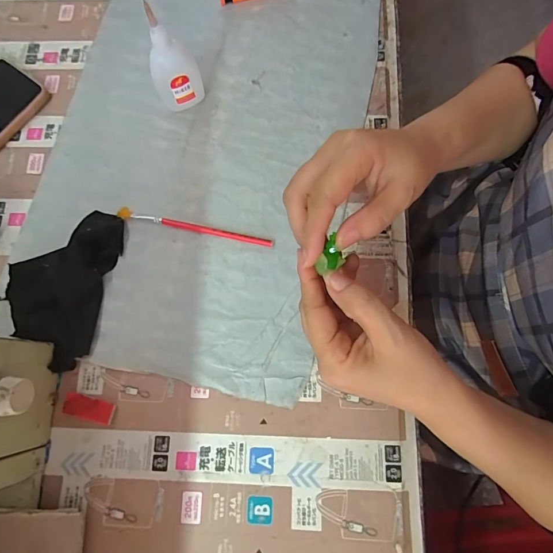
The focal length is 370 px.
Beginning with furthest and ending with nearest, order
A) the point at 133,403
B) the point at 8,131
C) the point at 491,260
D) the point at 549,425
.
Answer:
the point at 8,131
the point at 491,260
the point at 133,403
the point at 549,425

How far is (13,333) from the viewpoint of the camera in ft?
1.072

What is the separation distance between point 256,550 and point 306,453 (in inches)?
3.19

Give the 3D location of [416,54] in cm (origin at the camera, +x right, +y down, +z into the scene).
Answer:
(46.3, -73.5, 122.1)

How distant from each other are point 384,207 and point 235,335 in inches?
6.81

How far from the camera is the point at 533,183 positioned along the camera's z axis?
25.9cm

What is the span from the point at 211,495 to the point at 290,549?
73 millimetres

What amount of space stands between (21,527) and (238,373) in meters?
0.198

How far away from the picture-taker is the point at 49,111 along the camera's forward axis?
392mm

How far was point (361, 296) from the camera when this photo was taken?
213 millimetres

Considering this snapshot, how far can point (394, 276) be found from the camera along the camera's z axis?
33.1 cm

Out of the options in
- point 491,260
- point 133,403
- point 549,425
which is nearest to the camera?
point 549,425

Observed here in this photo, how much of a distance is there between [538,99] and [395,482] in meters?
0.333

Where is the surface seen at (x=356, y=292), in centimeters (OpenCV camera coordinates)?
(4.7, 1.0, 21.5)

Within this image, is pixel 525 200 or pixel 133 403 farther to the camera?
pixel 133 403

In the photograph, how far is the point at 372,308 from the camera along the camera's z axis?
211mm

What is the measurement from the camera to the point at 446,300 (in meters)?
0.391

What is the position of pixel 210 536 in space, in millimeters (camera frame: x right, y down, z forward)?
(-53, 206, 286)

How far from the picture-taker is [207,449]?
0.994 feet

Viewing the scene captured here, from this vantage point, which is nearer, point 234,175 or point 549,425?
point 549,425

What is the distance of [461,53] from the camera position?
1.209 m

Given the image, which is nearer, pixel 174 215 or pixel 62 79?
pixel 174 215

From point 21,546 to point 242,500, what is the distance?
16.8 cm
